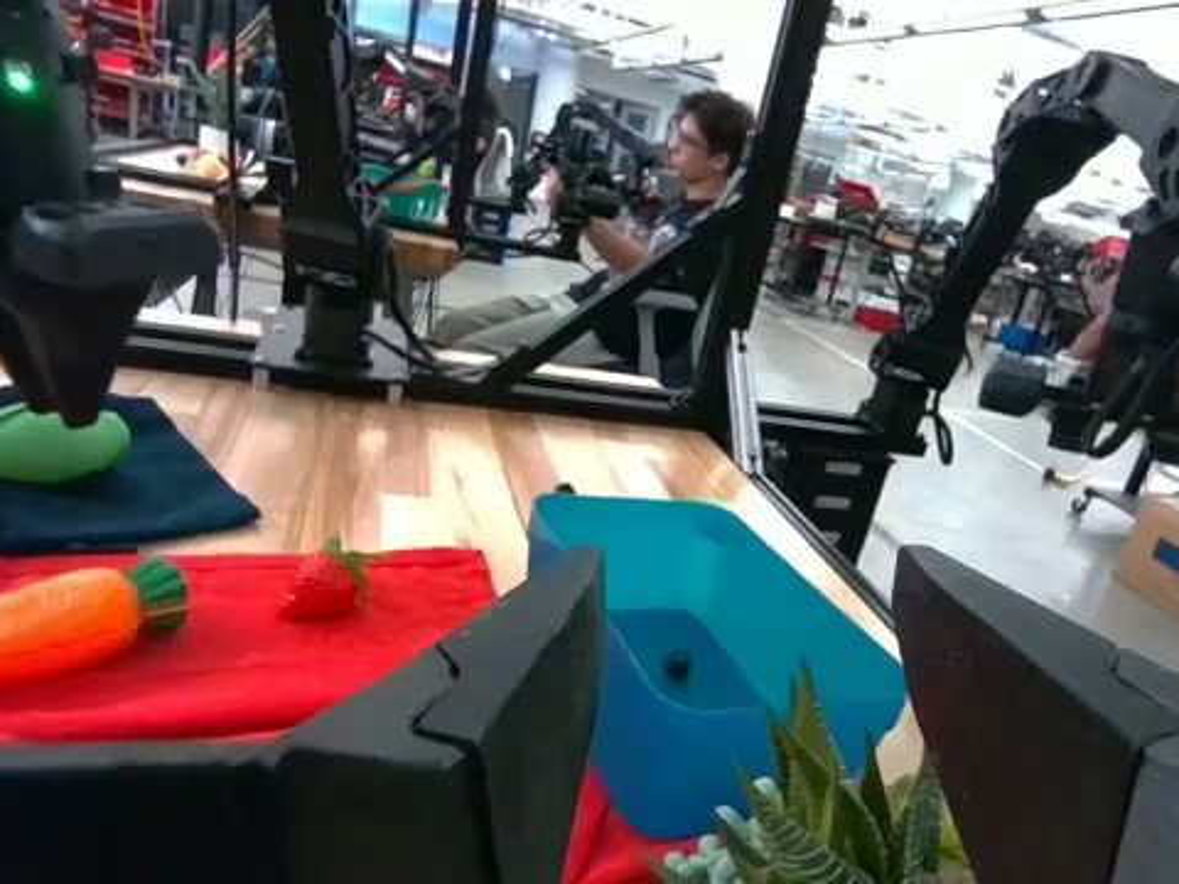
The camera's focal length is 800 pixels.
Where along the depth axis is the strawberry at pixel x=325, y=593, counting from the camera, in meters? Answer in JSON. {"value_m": 0.395}
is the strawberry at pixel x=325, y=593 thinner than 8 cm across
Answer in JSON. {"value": true}
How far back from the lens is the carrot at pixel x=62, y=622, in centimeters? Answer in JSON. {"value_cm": 31.2}
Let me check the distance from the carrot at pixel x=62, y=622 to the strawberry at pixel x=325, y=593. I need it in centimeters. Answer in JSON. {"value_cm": 10.7}
